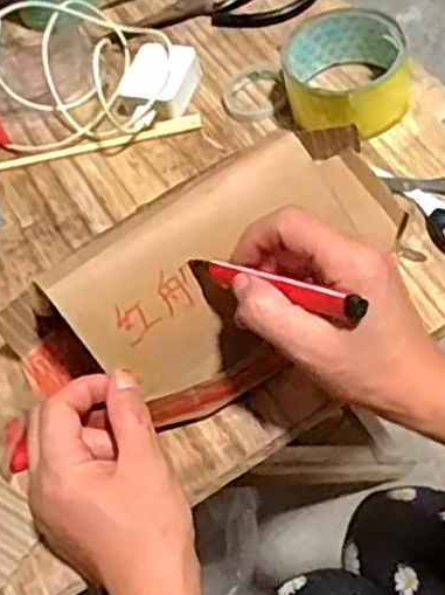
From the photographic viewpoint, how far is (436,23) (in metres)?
1.429

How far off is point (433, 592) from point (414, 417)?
0.208 metres

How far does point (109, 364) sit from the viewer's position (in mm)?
437

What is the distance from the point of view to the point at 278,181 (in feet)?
1.472

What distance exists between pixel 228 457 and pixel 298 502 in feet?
1.841

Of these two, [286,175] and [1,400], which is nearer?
[286,175]

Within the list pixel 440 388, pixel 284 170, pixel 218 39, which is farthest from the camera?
pixel 218 39

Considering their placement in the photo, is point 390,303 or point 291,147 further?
point 291,147

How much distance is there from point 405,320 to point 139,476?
0.153 meters

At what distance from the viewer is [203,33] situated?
65.7 cm

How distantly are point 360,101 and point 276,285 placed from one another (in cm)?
21.3

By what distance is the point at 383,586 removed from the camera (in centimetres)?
53.0

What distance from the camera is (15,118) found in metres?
0.650

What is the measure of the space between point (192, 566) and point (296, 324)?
13.3cm

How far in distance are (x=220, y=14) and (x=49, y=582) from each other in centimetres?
45.2

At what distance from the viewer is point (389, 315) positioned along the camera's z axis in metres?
0.367

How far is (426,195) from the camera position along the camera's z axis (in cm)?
51.0

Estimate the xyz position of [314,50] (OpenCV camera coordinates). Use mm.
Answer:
(68, -181, 586)

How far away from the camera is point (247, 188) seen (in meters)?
0.447

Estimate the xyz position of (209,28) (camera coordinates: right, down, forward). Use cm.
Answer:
(-1.0, -22.0, 66.1)

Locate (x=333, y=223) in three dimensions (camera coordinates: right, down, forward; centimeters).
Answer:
(6.4, -4.3, 45.9)

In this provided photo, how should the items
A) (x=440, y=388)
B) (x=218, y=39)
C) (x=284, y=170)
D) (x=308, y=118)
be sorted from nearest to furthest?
(x=440, y=388)
(x=284, y=170)
(x=308, y=118)
(x=218, y=39)

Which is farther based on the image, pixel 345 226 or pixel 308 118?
pixel 308 118
